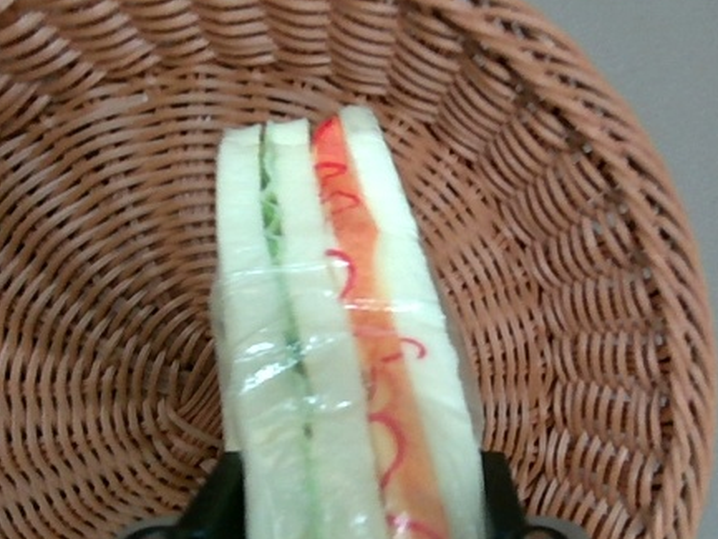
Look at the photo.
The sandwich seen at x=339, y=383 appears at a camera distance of 14.6 cm.
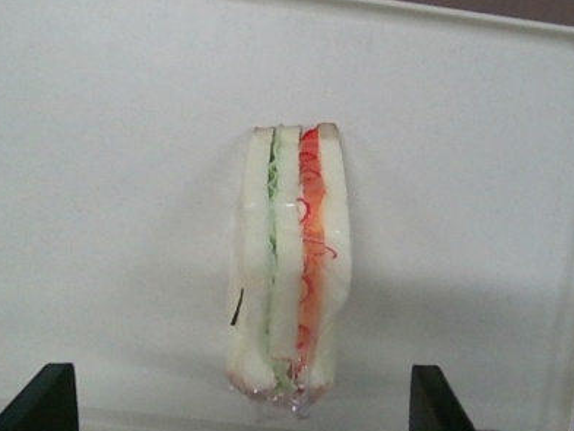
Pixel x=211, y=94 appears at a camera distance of 31.1 cm.
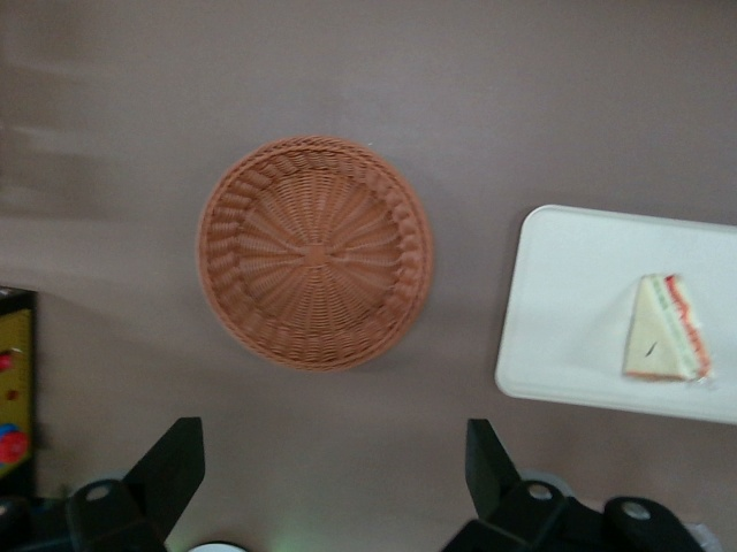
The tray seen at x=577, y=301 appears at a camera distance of 60.3 cm.
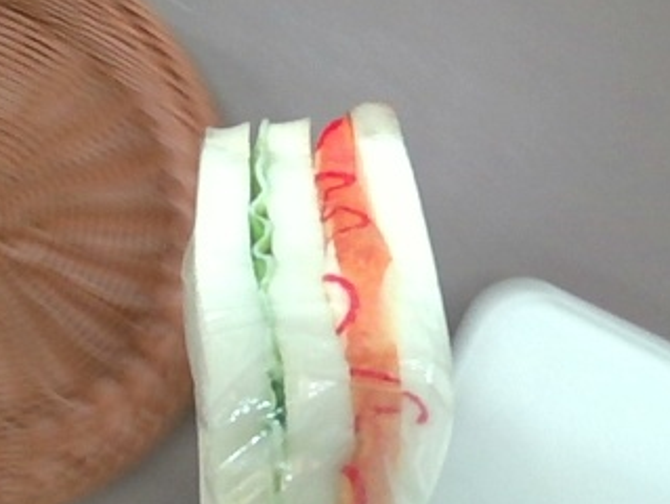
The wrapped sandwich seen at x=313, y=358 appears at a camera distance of 16.1 cm.
